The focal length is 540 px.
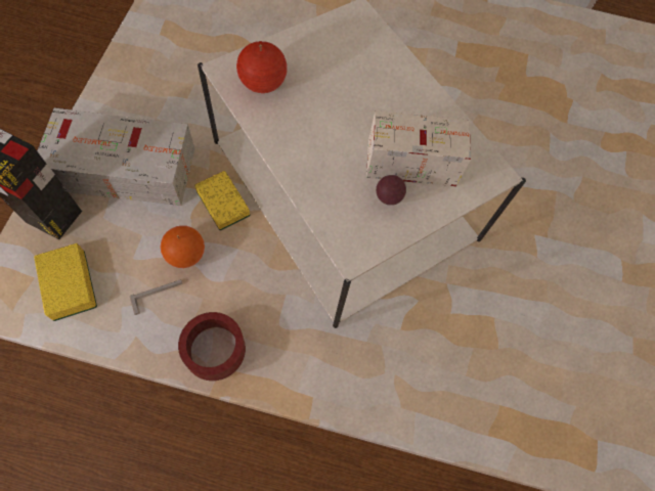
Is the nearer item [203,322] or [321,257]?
[203,322]

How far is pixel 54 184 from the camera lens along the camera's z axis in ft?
2.87

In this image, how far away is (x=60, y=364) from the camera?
1491 mm

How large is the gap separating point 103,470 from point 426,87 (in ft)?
4.00

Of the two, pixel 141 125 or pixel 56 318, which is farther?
pixel 141 125

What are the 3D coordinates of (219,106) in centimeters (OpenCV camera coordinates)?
(-21.7, -27.8, 109.2)

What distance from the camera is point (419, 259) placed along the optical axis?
3.193 feet

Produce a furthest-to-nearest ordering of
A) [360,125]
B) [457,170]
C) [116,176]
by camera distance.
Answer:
[116,176]
[360,125]
[457,170]

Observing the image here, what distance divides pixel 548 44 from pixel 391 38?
0.50 m

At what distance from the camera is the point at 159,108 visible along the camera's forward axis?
108.1 cm

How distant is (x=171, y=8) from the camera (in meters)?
1.19

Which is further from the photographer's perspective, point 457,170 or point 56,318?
point 56,318

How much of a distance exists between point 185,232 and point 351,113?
0.33m

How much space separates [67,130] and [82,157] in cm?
6.5

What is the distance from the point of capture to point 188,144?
1.00 m

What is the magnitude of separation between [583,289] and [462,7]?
2.292 ft

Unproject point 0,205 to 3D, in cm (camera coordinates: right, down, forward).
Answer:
(-100.8, -12.5, 167.6)

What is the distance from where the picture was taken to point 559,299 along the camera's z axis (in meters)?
0.96

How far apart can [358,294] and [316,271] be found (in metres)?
0.08

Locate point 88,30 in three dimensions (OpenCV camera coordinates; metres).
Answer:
(-0.871, -0.785, 1.983)

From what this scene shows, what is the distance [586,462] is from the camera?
2.801 ft

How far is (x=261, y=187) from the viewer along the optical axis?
1.01m

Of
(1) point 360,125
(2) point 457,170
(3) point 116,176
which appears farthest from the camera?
(3) point 116,176
